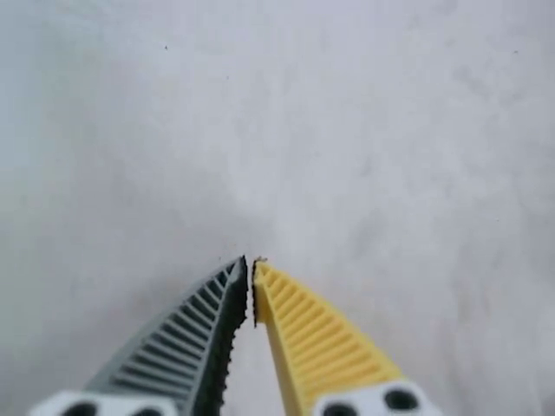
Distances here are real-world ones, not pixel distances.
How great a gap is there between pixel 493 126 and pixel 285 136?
0.278 ft

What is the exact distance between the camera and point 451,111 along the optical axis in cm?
16.1

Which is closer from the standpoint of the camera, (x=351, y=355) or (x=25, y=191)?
(x=351, y=355)

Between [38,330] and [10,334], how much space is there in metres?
0.011

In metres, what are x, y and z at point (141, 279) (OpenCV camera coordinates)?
(-0.053, 0.027, 0.151)

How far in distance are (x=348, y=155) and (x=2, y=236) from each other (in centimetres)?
14.1

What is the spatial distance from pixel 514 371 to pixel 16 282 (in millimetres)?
191

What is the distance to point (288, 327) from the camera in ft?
0.341

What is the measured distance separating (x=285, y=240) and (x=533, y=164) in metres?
0.104

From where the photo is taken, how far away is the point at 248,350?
0.475 feet

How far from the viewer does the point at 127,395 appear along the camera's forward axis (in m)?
0.077

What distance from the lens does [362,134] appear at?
160mm

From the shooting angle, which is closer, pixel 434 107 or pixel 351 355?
pixel 351 355

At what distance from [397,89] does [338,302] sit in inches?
3.55

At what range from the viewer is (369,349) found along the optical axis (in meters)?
0.093

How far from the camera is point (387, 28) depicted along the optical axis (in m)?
0.168

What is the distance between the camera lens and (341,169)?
0.517ft

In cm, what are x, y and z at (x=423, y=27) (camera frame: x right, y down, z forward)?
(6.2, -7.8, 16.8)

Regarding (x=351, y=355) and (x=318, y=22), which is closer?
(x=351, y=355)

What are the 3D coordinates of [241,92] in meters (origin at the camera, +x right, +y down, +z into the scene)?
(-0.015, -0.049, 0.164)

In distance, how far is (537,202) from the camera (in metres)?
0.155
